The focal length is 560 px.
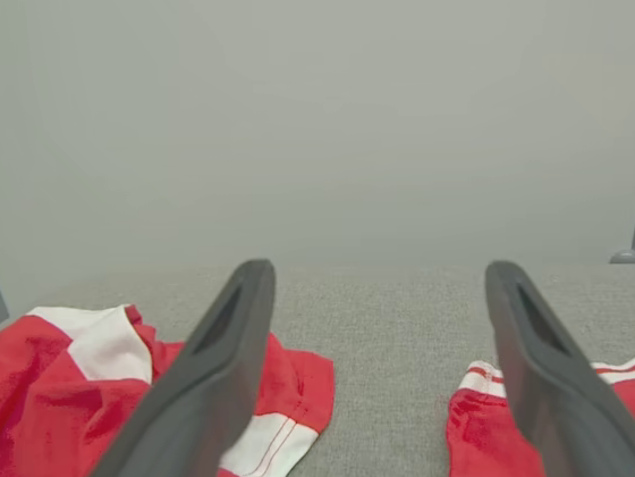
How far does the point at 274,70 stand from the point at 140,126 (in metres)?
0.203

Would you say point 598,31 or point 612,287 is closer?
point 612,287

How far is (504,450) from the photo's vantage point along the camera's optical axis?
0.814 ft

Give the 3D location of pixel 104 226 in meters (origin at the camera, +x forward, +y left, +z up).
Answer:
(0.855, 0.303, 0.016)

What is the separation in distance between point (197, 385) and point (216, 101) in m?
0.695

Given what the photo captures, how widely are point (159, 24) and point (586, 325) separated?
60.7 cm

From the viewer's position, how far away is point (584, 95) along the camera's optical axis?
63.4 centimetres

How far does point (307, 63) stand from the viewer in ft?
2.263

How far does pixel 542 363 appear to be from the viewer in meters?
0.076

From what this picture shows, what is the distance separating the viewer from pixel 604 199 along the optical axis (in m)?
0.681

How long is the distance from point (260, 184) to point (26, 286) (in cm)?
43.5

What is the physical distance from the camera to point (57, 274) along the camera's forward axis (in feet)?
2.986

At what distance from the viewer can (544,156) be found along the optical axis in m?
0.674

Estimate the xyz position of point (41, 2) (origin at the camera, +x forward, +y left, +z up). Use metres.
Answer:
(0.728, 0.336, 0.290)

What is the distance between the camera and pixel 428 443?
26.9 cm

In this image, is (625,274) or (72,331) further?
(625,274)

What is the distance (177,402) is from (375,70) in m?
0.648

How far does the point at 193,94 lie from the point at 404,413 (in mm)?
564

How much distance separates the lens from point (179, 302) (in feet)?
1.490

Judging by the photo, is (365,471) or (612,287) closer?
(365,471)

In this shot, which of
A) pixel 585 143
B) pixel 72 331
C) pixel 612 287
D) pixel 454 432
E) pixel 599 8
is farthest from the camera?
pixel 585 143

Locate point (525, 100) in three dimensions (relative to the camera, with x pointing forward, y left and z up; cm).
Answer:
(65.1, -25.5, 16.8)

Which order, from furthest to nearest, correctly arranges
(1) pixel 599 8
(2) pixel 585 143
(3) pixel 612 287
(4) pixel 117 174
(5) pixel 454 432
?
1. (4) pixel 117 174
2. (2) pixel 585 143
3. (1) pixel 599 8
4. (3) pixel 612 287
5. (5) pixel 454 432
